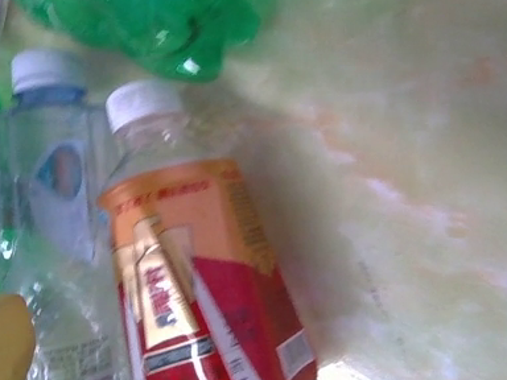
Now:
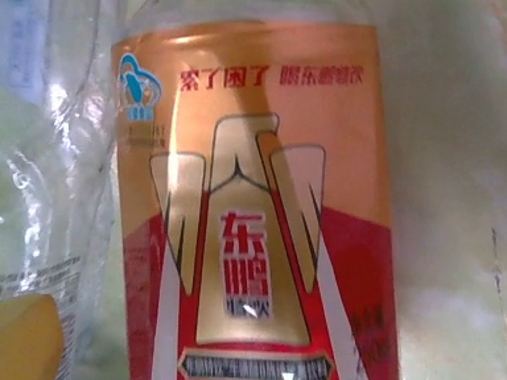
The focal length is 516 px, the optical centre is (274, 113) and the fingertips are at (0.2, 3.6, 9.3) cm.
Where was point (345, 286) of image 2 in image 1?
[218, 298]
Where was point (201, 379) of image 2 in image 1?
[154, 370]
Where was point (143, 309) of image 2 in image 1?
[124, 340]
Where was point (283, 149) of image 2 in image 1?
[166, 230]
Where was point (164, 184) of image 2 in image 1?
[119, 264]
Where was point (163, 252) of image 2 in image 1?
[124, 302]
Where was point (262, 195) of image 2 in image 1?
[160, 256]
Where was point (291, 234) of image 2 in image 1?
[178, 273]
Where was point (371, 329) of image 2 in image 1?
[243, 323]
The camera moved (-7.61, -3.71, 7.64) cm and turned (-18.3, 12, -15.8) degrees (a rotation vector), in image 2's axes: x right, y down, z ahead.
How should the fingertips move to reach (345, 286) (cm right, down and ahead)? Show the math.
In image 1: (218, 298)
Lens distortion: small
Corrected for the turn = (218, 298) rotated by (18.3, -12, 15.8) degrees = (85, 95)
Shift in x = 85 − 345 = -260 px
Pixels from centre = 85 − 274 = -189 px
Depth = (focal length × move right − pixels from centre × move ahead) / shift = (516 × (-7.61) − (-189) × 7.64) / (-260) = (-3926.76 − (-1443.96)) / (-260) = -2482.8 / (-260) = 9.5 cm
Right of the camera = (x − centre x) × depth / focal length = (345 − 274) × 9.5 / 516 = 1.3 cm
Down from the camera = (y − centre y) × depth / focal length = (286 − 113) × 9.5 / 516 = 3.2 cm
From the fingertips = (right, down, depth) − fingertips = (1.3, 3.2, 9.5) − (0.2, 3.6, 9.3) = (1.1, -0.4, 0.2) cm
Between the fingers? yes
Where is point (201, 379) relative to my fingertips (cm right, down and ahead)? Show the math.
In image 1: (154, 370)
Lens distortion: small
Corrected for the turn = (154, 370) rotated by (18.3, -12, 15.8) degrees = (5, 146)
Shift in y = 146 − 379 = -233 px
Pixels from centre = 146 − 113 = 33 px
Depth = (focal length × move down − pixels from centre × move ahead) / shift = (516 × (-3.71) − 33 × 7.64) / (-233) = (-1914.36 − 252.12) / (-233) = -2166.48 / (-233) = 9.3 cm
Right of the camera = (x − centre x) × depth / focal length = (201 − 274) × 9.3 / 516 = -1.3 cm
Down from the camera = (y − centre y) × depth / focal length = (379 − 113) × 9.3 / 516 = 4.8 cm
From the fingertips = (right, down, depth) − fingertips = (-1.3, 4.8, 9.3) − (0.2, 3.6, 9.3) = (-1.5, 1.2, 0.0) cm
Between the fingers? maybe
